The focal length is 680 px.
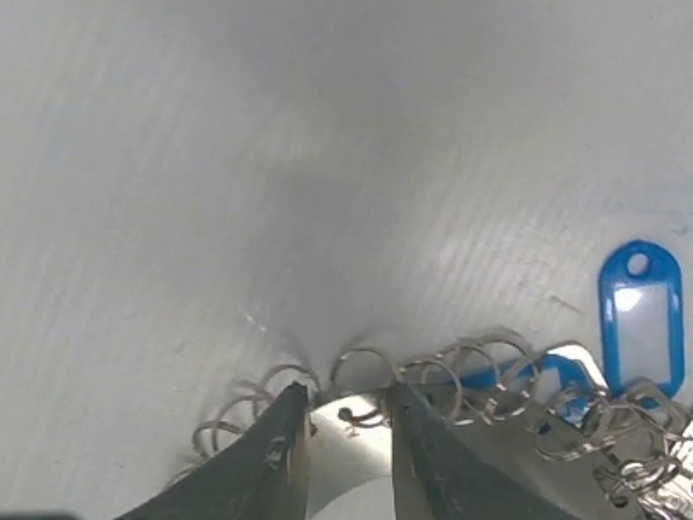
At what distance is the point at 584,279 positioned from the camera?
185 millimetres

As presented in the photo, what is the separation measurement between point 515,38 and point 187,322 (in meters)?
0.11

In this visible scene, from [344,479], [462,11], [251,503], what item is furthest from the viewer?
[344,479]

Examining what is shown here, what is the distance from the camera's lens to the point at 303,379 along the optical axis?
7.50 inches

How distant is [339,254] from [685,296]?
0.10 metres

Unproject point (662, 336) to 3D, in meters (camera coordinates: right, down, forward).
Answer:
(0.089, 0.022, 0.188)

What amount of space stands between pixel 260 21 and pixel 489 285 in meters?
0.09

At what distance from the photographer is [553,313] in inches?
7.35

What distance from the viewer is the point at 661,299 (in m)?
0.19

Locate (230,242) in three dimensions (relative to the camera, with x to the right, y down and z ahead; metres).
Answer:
(-0.031, -0.004, 0.184)

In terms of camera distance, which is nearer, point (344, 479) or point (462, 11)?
point (462, 11)

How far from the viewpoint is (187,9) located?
17.4 centimetres

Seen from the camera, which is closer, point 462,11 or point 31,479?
point 462,11

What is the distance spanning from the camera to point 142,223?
183mm

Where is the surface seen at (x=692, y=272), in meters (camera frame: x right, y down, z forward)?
(0.096, 0.003, 0.185)

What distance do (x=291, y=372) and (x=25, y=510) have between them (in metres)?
0.09

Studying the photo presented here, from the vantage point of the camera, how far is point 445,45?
6.88 inches

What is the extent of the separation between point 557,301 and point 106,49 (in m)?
0.14

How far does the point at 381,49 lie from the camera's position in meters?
0.17

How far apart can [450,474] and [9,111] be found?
0.15 metres

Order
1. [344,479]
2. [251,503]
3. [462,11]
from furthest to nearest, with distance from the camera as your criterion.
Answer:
[344,479]
[462,11]
[251,503]

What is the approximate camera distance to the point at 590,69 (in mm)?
176

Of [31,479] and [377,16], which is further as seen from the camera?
[31,479]
